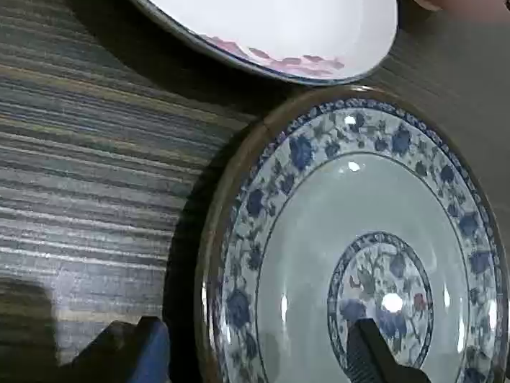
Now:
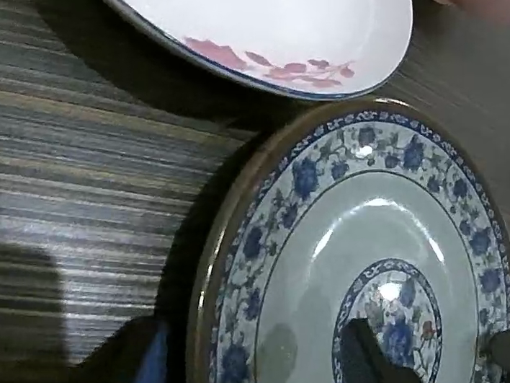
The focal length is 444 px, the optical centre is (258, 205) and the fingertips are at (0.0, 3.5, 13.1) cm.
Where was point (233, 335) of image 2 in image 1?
[236, 280]
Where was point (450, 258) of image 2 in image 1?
[439, 237]
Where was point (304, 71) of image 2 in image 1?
[299, 64]
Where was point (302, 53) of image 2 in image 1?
[298, 49]
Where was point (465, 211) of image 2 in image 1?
[452, 195]
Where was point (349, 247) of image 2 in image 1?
[342, 217]
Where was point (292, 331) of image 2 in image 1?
[290, 285]
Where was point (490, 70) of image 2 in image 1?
[480, 72]
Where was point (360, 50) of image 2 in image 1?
[350, 46]
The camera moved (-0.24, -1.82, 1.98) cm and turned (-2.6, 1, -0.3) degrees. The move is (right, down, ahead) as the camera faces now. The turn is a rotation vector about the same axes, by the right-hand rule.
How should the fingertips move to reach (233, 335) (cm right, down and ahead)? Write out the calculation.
In image 1: (236, 280)
Lens distortion: small
Corrected for the turn = (236, 280) rotated by (2.6, -1, 0.3) degrees = (228, 259)
Shift in y = 259 - 335 = -76 px
Pixels from centre = 259 - 205 = 54 px
Depth = (focal length × move down - pixels from centre × move ahead) / shift = (444 × (-1.82) - 54 × 1.98) / (-76) = (-808.08 - 106.92) / (-76) = -915 / (-76) = 12.0 cm
Right of the camera = (x - centre x) × depth / focal length = (233 - 258) × 12.0 / 444 = -0.7 cm
Down from the camera = (y - centre y) × depth / focal length = (335 - 205) × 12.0 / 444 = 3.5 cm
Offset = (right, down, depth) - fingertips = (-0.7, 3.5, 12.0) - (0.0, 3.5, 13.1) = (-0.7, 0.0, -1.1) cm
Is that point where the fingertips would close? yes
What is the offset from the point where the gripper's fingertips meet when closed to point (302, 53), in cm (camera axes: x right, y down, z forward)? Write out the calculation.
In image 1: (298, 49)
Lens distortion: small
Corrected for the turn = (298, 49) rotated by (2.6, -1, 0.3) degrees = (292, 26)
Shift in y = 26 - 53 = -27 px
Pixels from centre = 26 - 205 = -179 px
Depth = (focal length × move down - pixels from centre × move ahead) / shift = (444 × (-1.82) - (-179) × 1.98) / (-27) = (-808.08 - (-354.42)) / (-27) = -453.66 / (-27) = 16.8 cm
Right of the camera ≈ 1.8 cm
Down from the camera ≈ -6.0 cm
Offset = (right, down, depth) - fingertips = (1.8, -6.0, 16.8) - (0.0, 3.5, 13.1) = (1.8, -9.5, 3.7) cm
Is that point where the fingertips would close? no
